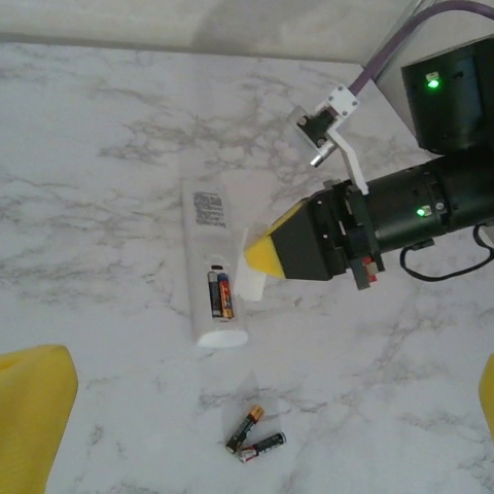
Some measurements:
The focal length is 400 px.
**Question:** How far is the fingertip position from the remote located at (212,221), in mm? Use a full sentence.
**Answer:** The separation between the fingertips and the remote located at (212,221) measures 331 millimetres.

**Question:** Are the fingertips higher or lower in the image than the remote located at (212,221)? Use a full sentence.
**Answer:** In the image, the fingertips appear lower than the remote located at (212,221).

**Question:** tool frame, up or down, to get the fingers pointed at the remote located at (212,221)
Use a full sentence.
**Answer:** In the gripper's own frame, the vertical direction toward the remote located at (212,221) is down.

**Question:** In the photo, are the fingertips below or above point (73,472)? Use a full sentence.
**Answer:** The fingertips appear above point (73,472) in the photo.

